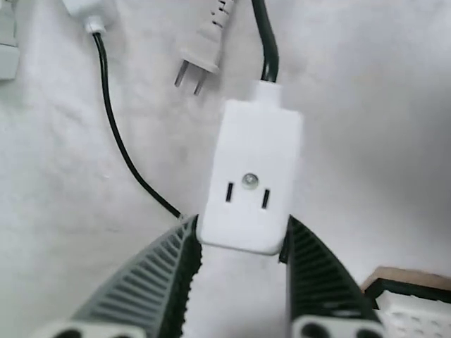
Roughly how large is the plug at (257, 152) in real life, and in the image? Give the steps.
Physical span ≈ 5.7 cm
Opposite edges: (237, 249), (272, 83)
Span in the image = sqrt((272 - 237)^2 + (249 - 83)^2) = 170 px
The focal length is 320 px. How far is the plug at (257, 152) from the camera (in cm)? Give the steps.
Depth = focal length * physical span / span in the image = 320 * 5.7 / 170 = 10.7 cm
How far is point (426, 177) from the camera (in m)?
0.18
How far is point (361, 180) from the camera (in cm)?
18.8
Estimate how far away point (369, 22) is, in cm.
16.8
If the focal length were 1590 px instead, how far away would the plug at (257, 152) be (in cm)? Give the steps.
Depth = focal length * physical span / span in the image = 1590 * 5.7 / 170 = 53.3 cm
